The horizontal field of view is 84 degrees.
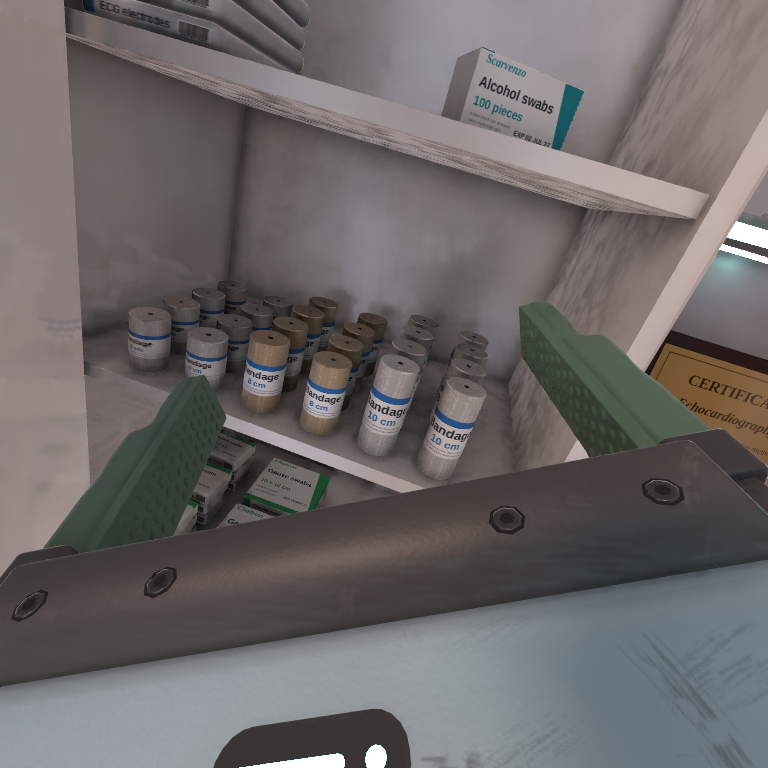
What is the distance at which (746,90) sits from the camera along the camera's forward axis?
0.911 feet

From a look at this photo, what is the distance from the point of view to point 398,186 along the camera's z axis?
0.632 metres

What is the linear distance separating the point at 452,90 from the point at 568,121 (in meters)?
0.105

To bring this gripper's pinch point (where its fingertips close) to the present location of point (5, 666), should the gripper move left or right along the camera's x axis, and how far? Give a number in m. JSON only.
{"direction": "left", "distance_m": 0.042}

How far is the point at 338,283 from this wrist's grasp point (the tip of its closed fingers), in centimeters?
58.5

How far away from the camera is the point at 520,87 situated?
0.349 metres

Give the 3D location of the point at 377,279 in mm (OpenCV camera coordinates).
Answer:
(-11, -170, 694)

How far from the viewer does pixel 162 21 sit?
324 millimetres

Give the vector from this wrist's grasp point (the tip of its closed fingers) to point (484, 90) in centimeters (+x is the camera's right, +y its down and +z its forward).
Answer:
(8.9, -23.1, 19.2)

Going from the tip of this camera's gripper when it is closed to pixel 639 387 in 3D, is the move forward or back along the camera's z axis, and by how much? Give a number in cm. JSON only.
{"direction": "back", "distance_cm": 5.8}

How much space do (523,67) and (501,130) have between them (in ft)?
0.149

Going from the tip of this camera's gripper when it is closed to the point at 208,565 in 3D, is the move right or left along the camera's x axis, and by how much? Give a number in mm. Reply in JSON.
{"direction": "left", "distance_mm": 19}

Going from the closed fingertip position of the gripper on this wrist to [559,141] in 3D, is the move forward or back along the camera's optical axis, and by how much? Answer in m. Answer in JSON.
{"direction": "forward", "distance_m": 0.223}

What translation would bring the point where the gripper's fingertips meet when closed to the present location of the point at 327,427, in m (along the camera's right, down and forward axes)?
(-0.052, 0.052, 0.292)

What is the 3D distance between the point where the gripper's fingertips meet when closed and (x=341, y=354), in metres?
0.295

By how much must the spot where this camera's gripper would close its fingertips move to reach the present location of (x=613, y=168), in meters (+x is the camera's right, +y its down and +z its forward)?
(0.159, -0.136, 0.130)

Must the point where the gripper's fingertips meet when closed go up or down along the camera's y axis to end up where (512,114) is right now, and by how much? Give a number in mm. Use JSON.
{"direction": "up", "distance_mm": 219}

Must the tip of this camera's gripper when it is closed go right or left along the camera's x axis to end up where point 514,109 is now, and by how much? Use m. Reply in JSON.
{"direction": "right", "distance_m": 0.116}

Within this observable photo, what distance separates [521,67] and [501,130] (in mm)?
45

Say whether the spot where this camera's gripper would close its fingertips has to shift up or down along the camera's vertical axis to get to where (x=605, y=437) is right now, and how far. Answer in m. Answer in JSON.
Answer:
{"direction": "down", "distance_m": 0.019}
